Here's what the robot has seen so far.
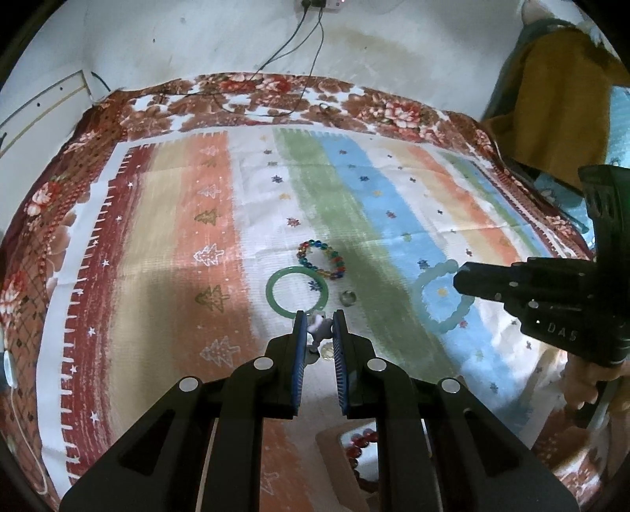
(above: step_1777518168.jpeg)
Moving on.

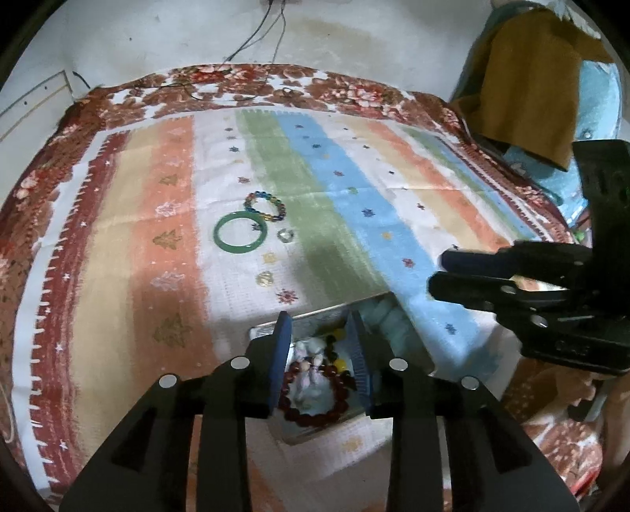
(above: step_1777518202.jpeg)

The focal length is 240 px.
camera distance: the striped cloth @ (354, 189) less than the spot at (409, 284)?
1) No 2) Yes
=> 1) No
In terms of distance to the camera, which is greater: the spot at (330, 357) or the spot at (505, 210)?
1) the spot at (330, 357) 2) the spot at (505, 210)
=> 2) the spot at (505, 210)
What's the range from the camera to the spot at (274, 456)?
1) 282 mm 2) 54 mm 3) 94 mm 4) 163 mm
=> 4) 163 mm
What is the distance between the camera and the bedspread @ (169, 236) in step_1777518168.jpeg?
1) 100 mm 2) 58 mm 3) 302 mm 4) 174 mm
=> 3) 302 mm
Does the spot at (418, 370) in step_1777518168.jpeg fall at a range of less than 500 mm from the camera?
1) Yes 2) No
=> 1) Yes
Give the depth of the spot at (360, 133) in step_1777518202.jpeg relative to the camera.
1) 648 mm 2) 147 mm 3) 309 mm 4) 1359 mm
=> 1) 648 mm
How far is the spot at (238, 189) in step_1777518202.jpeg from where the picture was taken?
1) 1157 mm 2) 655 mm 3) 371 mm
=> 3) 371 mm
